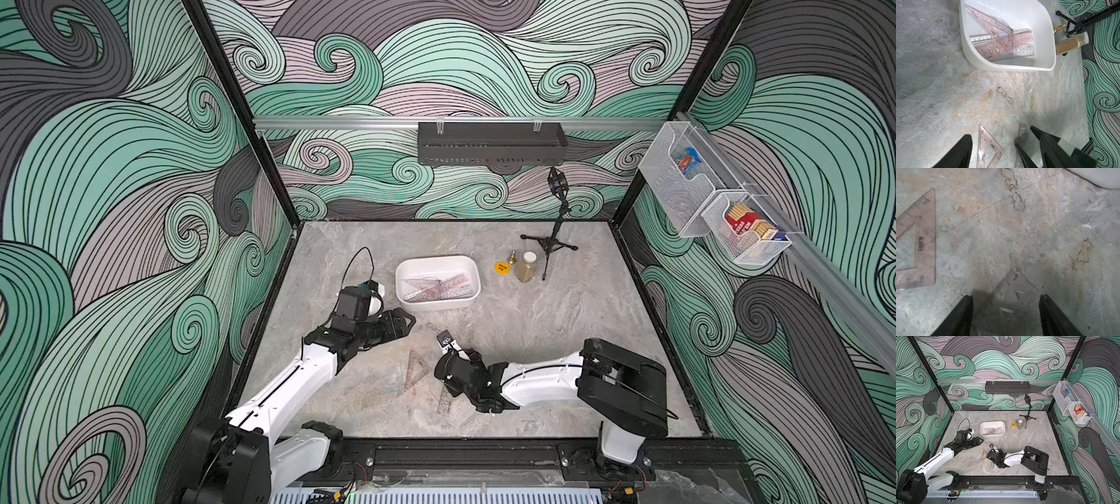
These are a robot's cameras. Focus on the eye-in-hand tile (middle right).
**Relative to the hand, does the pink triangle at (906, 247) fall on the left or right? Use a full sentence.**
To line up with the pink triangle at (906, 247), the gripper must shift left.

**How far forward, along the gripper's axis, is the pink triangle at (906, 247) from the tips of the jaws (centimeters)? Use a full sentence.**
The forward offset of the pink triangle at (906, 247) from the gripper's fingertips along the approach axis is 2.2 centimeters.

